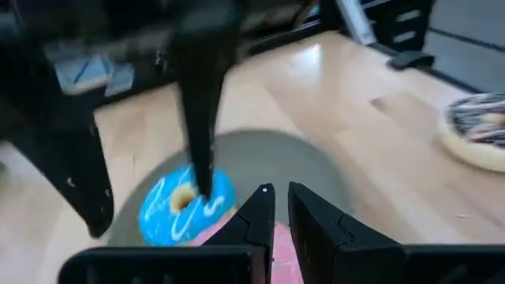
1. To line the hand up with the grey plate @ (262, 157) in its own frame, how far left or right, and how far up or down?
Move 0.1in left and 2.0in down.
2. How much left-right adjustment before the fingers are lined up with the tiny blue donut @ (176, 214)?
3.0in left, approximately.
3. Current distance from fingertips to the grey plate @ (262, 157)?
6.5in from the fingertips.
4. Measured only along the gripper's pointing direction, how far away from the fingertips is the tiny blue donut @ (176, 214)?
3.3in in the pointing direction.
